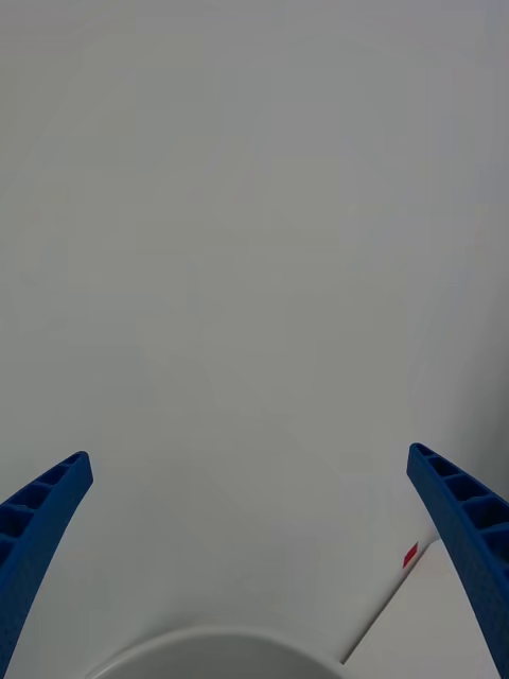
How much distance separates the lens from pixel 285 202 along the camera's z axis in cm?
25.3

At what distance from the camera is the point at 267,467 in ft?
0.97

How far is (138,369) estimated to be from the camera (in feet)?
0.67

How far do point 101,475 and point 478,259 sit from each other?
465 mm

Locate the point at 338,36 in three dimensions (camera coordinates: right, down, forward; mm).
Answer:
(53, -188, 255)

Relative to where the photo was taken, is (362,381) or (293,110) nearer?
(293,110)

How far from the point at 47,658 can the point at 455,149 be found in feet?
1.58

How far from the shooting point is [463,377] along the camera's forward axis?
1.723 feet

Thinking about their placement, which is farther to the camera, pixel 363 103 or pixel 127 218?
pixel 363 103

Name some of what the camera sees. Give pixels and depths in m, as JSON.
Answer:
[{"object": "pale wall", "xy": [256, 234], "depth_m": 0.242}]

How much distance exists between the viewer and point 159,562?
0.792 feet

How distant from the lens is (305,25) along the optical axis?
0.23m

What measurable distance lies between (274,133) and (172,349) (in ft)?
0.44

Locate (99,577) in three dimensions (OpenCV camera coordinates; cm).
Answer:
(-8.0, 12.2, 21.4)

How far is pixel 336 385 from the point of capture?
334 millimetres

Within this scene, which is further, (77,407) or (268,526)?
(268,526)

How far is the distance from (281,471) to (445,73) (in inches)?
14.04

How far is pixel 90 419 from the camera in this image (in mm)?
193
